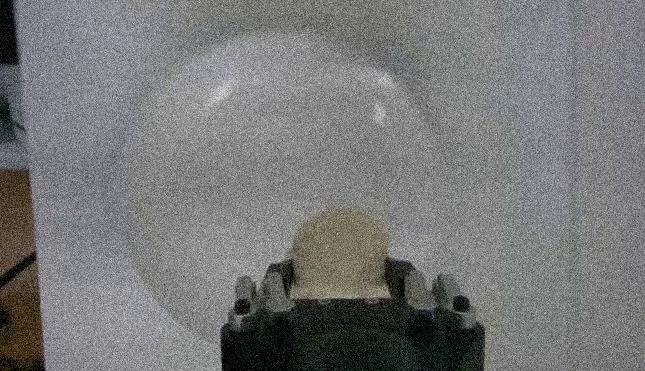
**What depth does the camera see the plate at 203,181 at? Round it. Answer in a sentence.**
The picture puts the plate at 203,181 at a depth of 0.32 metres.

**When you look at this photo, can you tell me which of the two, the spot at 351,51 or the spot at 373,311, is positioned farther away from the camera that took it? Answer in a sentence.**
As for the spot at 351,51 and the spot at 373,311, the farther away is the spot at 351,51.

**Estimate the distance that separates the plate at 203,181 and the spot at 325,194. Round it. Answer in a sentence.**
Measured point to point, the plate at 203,181 and the spot at 325,194 are 0.12 metres apart.

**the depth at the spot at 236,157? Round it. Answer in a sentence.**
Seen from the camera, the spot at 236,157 lies at a depth of 0.33 metres.

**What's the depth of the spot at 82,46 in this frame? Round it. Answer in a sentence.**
From the lens, the spot at 82,46 is about 0.30 metres away.

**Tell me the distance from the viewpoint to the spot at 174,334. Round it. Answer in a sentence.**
From where the picture was taken, the spot at 174,334 is about 0.33 metres away.

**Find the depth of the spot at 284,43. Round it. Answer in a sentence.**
The spot at 284,43 has a depth from the camera of 0.32 metres.

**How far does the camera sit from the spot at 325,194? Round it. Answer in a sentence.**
Along the camera's viewing axis, the spot at 325,194 is 0.35 metres out.

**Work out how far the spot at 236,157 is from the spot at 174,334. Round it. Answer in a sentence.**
The distance separating the spot at 236,157 and the spot at 174,334 is roughly 0.19 metres.

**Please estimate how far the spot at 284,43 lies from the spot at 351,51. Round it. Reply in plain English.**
Straight-line distance, the spot at 284,43 to the spot at 351,51: 0.07 metres.

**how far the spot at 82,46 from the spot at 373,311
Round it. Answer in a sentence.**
From the spot at 82,46 to the spot at 373,311 it is 0.34 metres.

